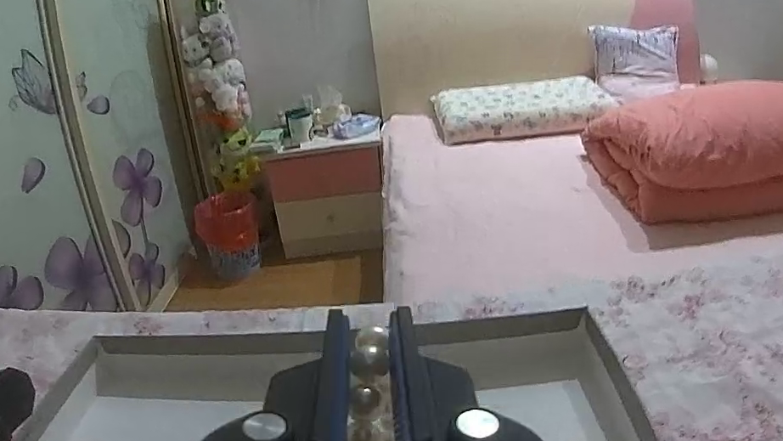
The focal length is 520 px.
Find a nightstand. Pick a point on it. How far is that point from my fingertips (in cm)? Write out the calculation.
Where the fingertips would meet: at (373, 341), depth ≈ 12.9 cm
Nightstand: at (326, 182), depth ≈ 202.6 cm
Ahead = object depth − fingertip depth = 202.6 − 12.9 = 189.7 cm
Right of the fingertips ≈ -16.6 cm
Down from the fingertips ≈ -9.7 cm
Straight-line distance = √(ahead² + right² + down²) = √(189.7² + (-16.6)² + (-9.7)²) = 190.7 cm
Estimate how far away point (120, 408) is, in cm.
29.9
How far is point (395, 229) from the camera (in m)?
1.267
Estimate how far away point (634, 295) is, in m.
0.348
